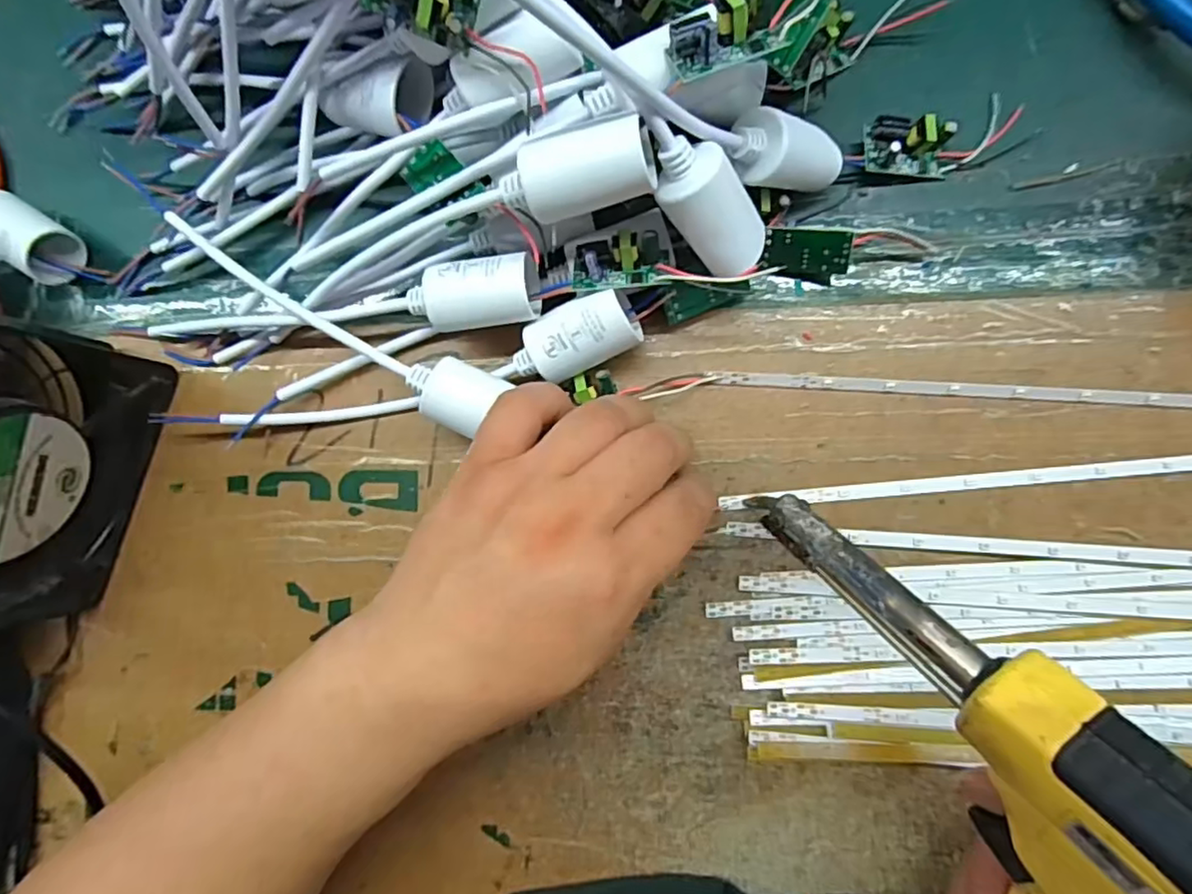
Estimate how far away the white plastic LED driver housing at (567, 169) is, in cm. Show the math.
Endpoints: (499, 192), (651, 148)
Real span ≈ 5.3 cm
Apparent span = √((651 − 499)² + (192 − 148)²) = 158 px
Focal length ≈ 630 px
Distance from the camera = focal length × real span / apparent span = 630 × 5.3 / 158 = 21.1 cm
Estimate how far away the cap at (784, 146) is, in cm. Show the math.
Endpoints: (731, 156), (843, 156)
Real span ≈ 4.3 cm
Apparent span = 843 − 731 = 112 px
Distance from the camera = focal length × real span / apparent span = 630 × 4.3 / 112 = 24.2 cm
